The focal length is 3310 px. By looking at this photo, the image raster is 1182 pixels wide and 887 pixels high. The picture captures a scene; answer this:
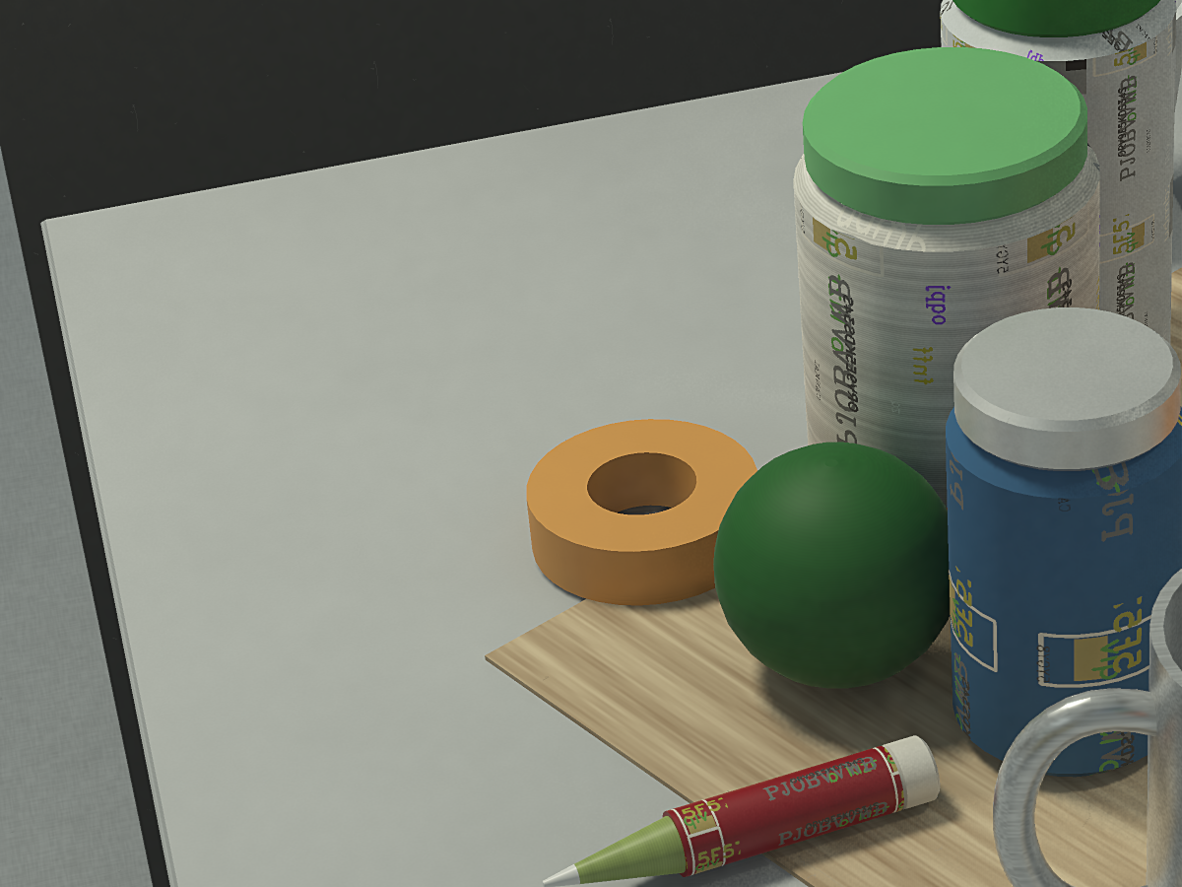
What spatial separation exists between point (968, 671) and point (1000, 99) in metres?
0.158

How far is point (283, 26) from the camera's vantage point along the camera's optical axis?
131.4 centimetres

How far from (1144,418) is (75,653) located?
140.6 cm

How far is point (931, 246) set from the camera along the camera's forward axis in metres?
0.873

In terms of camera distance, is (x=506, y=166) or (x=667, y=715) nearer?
(x=667, y=715)

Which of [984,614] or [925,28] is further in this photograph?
[925,28]

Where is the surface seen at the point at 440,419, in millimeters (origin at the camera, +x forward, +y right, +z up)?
(1037, -47, 8)

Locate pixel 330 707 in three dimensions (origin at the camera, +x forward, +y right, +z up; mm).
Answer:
(919, -72, -73)

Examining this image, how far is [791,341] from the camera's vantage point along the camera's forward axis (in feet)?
3.470

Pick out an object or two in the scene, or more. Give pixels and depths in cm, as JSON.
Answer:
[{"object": "ball", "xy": [834, 565], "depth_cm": 86.2}]

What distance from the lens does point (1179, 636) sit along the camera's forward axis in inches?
30.22

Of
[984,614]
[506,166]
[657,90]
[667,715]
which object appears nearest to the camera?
[984,614]

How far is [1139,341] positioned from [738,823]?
15.8cm

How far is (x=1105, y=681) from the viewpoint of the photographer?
0.841m

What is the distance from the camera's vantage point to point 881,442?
913mm

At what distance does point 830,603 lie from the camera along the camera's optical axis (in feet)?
2.834

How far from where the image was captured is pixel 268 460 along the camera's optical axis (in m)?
1.025
